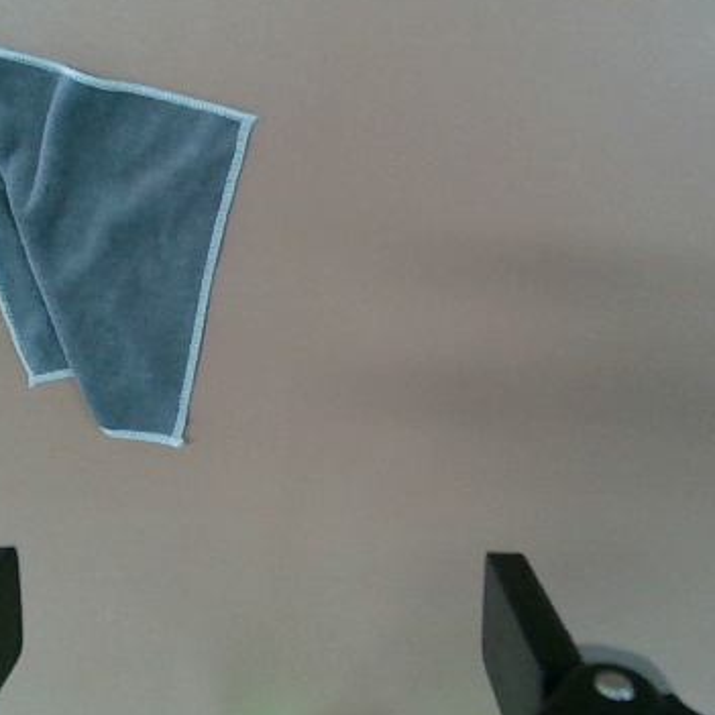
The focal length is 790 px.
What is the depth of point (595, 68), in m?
0.501
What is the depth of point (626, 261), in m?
0.537
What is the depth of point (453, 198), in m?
0.524
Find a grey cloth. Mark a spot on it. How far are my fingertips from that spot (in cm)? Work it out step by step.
Where the fingertips would meet: pixel (260, 569), depth ≈ 16.4 cm
Grey cloth: pixel (92, 186), depth ≈ 52.0 cm
Ahead = object depth − fingertip depth = 52.0 − 16.4 = 35.6 cm
Right of the fingertips ≈ -13.4 cm
Down from the fingertips ≈ -12.3 cm
Straight-line distance = √(ahead² + right² + down²) = √(35.6² + (-13.4)² + (-12.3)²) = 40.0 cm
